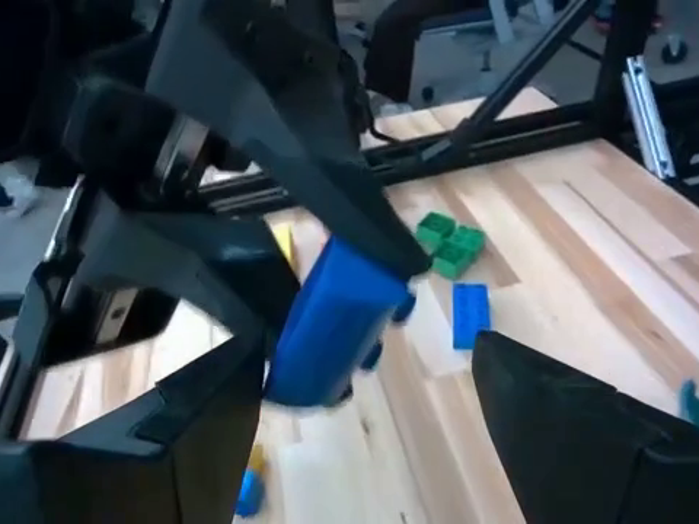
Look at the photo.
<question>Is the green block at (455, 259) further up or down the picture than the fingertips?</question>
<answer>Up</answer>
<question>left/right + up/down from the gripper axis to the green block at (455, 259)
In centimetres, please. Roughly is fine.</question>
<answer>Right: 12 cm; down: 10 cm</answer>
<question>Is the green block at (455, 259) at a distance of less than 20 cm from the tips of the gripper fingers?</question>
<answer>No</answer>
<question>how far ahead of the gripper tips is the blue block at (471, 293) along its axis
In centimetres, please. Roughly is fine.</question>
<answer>31 cm</answer>
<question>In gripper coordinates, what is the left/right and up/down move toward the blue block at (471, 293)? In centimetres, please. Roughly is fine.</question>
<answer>Right: 12 cm; down: 12 cm</answer>
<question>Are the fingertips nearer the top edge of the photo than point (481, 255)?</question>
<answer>No</answer>
